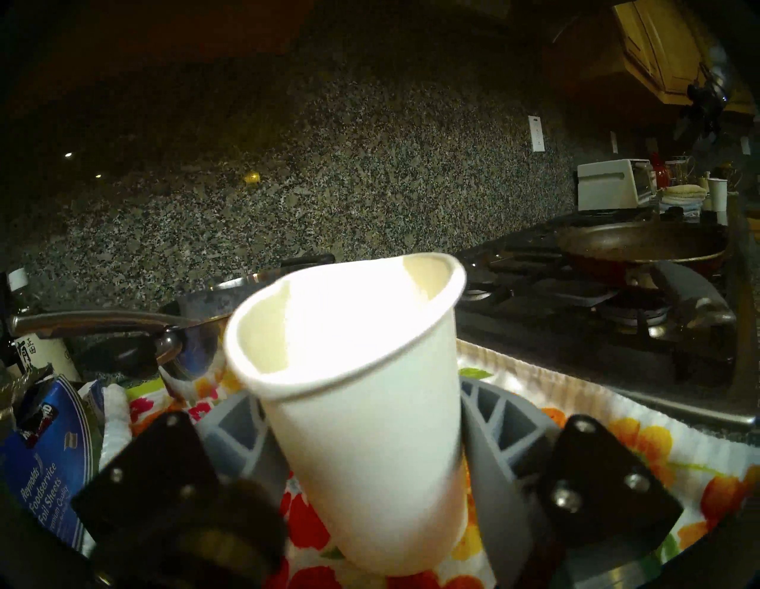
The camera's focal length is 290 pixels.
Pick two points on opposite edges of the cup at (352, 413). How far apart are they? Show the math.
Real size ≈ 5.5 cm
Opposite edges: (264, 413), (460, 414)
Size in pixels = √((460 - 264)² + (414 - 413)²) = 196 px
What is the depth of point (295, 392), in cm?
5.8
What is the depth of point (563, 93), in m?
0.881
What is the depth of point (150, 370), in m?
0.182
